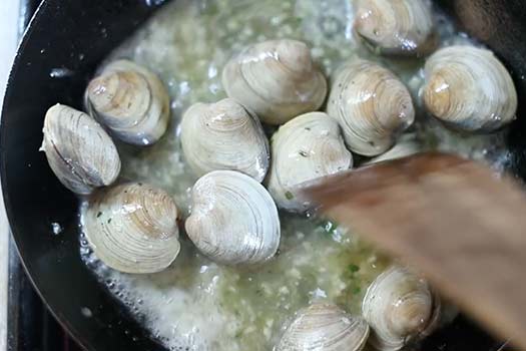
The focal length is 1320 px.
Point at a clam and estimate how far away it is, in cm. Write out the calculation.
Location: (276, 80)
Opposite edges: (222, 71), (326, 88)
Size in pixels = √((326 - 222)² + (88 - 71)²) = 105 px
True size ≈ 5.3 cm
Distance = focal length · true size / size in pixels = 1320 · 5.3 / 105 = 66.6 cm
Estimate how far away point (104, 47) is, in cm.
70.4
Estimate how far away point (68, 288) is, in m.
0.660
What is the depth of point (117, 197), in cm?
65.3
